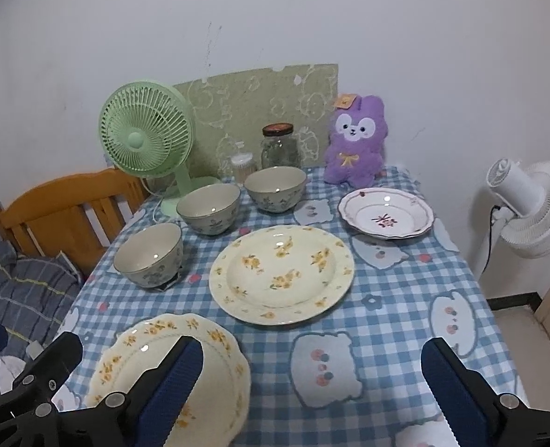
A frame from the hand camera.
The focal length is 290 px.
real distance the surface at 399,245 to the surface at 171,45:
705 millimeters
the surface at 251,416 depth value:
257 millimeters
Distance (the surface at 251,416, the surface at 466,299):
329 millimeters
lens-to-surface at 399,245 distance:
458 millimeters
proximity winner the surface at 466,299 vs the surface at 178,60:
The surface at 466,299
